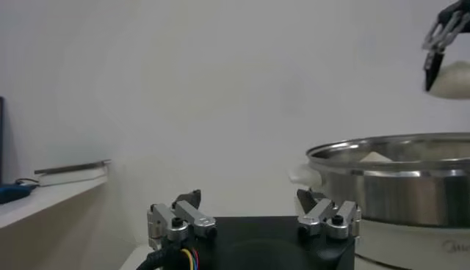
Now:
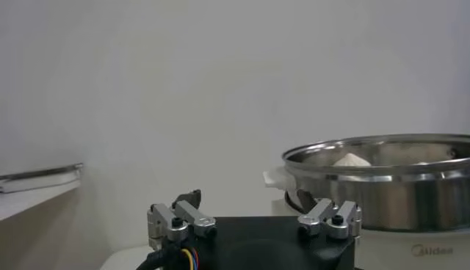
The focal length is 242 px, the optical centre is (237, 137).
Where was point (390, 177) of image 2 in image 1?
[418, 173]
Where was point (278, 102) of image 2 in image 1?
[299, 102]
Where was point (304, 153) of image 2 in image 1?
[328, 151]
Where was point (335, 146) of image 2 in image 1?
[359, 145]
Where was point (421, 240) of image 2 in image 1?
[451, 236]
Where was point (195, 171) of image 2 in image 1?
[216, 169]
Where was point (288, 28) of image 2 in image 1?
[309, 29]
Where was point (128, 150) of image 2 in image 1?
[152, 148]
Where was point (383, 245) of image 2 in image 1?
[411, 241]
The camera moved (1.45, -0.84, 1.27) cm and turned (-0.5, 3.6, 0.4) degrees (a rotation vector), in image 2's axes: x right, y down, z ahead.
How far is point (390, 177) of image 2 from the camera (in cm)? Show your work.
Same point in image 1: (418, 173)
Lens distortion: small
Corrected for the turn = (418, 173) rotated by (0.5, -3.6, -0.4) degrees = (395, 168)
Disparity in y = 168 − 177 = -9 px, too small to triangulate
Depth ≈ 24.9 cm
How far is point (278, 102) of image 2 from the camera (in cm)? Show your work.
Same point in image 1: (299, 102)
Lens distortion: small
Corrected for the turn = (299, 102) rotated by (0.5, -3.6, -0.4) degrees = (283, 100)
Disparity in x = 283 − 278 = 5 px, too small to triangulate
Depth ≈ 64.9 cm
